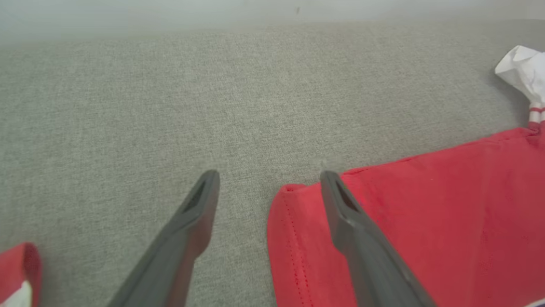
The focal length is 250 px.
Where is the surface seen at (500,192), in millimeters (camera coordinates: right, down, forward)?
(164, 28, 178)

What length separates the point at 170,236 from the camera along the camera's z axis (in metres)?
0.07

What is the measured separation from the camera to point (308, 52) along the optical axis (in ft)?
0.79

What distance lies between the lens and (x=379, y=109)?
0.21 m

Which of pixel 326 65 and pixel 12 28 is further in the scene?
pixel 12 28

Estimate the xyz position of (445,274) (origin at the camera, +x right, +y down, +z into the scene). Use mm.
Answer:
(99, 69, 139)

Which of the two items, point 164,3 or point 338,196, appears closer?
point 338,196

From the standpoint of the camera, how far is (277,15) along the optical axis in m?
0.41

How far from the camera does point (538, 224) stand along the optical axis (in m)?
0.17

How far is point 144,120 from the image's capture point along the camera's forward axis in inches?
6.29

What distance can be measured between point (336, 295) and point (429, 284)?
55mm

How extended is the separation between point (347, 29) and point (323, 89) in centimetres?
10.8

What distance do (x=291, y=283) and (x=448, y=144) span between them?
0.18m

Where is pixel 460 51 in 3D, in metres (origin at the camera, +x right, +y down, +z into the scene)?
(0.211, -0.115, 0.288)

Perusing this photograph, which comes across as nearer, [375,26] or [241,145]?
[241,145]

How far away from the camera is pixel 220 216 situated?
137mm

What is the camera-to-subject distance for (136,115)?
6.33 inches

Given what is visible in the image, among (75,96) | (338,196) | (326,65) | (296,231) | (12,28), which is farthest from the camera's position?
(12,28)

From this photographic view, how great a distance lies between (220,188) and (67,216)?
0.08 metres

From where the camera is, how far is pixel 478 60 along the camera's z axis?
28.3cm

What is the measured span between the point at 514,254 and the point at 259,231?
0.16 metres

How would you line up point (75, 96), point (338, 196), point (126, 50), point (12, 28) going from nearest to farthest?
point (338, 196) < point (75, 96) < point (126, 50) < point (12, 28)

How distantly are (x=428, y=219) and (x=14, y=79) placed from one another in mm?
295
